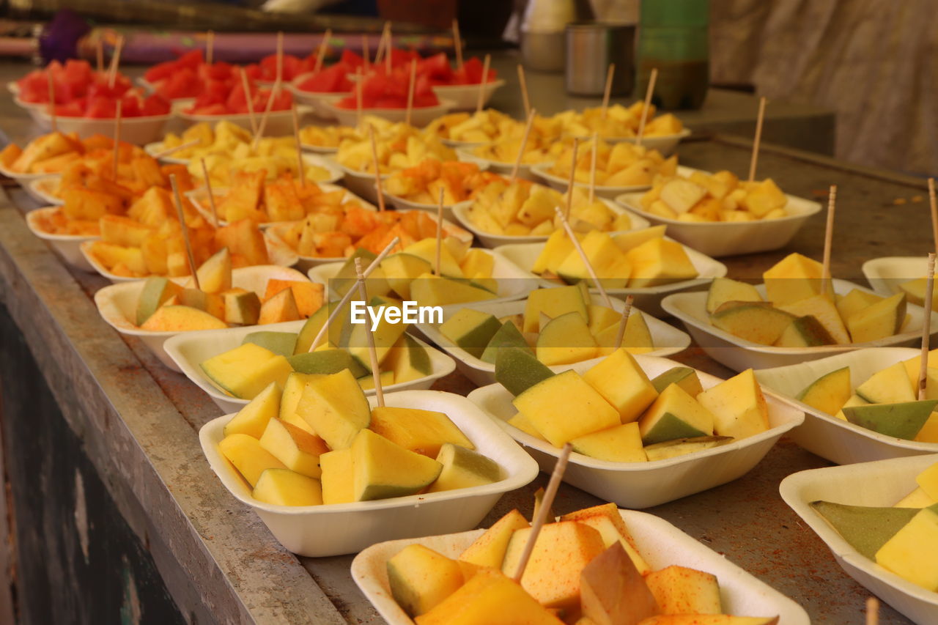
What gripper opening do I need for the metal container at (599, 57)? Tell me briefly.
Close to 8.4 centimeters.
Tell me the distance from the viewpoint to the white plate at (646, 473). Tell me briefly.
Roughly 72.4 centimeters from the viewpoint.
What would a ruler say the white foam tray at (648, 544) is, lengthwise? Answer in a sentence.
I'd put the white foam tray at (648, 544) at 18.3 centimeters.
